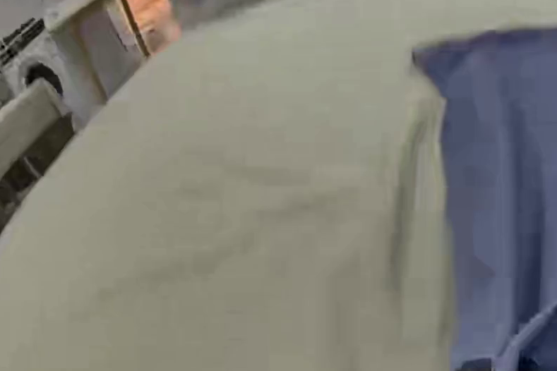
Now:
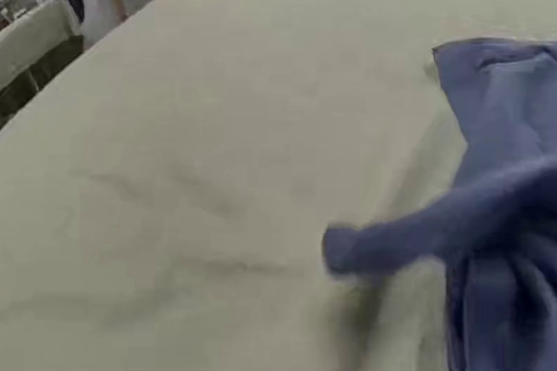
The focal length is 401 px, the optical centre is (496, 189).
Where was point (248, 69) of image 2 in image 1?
[267, 95]
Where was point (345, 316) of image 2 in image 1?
[391, 210]
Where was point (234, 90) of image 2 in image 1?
[262, 110]
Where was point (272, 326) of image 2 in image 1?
[343, 229]
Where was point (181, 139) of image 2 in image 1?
[230, 150]
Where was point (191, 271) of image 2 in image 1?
[272, 218]
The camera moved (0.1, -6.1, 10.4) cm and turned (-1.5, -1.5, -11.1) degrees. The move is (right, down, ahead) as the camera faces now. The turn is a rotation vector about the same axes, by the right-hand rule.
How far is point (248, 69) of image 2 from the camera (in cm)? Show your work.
Match in image 1: (267, 95)
Lens distortion: too large to triangulate
Depth ≈ 33.4 cm
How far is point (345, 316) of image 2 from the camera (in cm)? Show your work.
Match in image 1: (391, 210)
Lens distortion: too large to triangulate
Depth ≈ 16.1 cm
